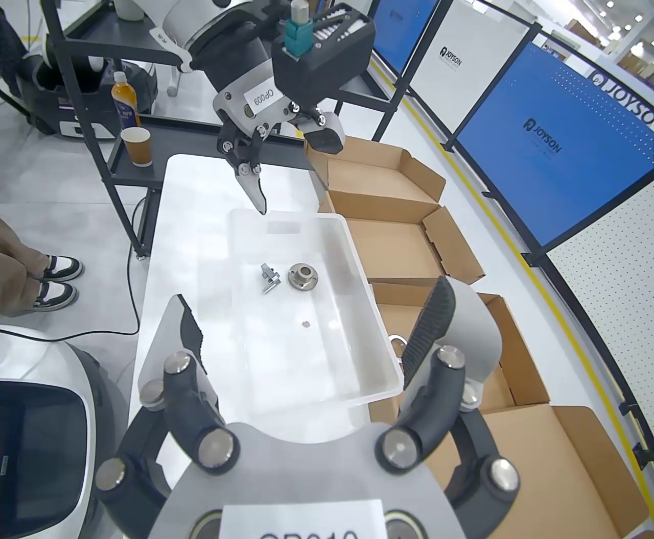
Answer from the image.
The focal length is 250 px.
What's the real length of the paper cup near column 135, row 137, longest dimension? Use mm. 107
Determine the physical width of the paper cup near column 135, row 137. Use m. 0.067
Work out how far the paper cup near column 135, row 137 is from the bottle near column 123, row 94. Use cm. 12.8
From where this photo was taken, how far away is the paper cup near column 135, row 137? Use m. 0.653
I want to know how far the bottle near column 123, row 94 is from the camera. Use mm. 640
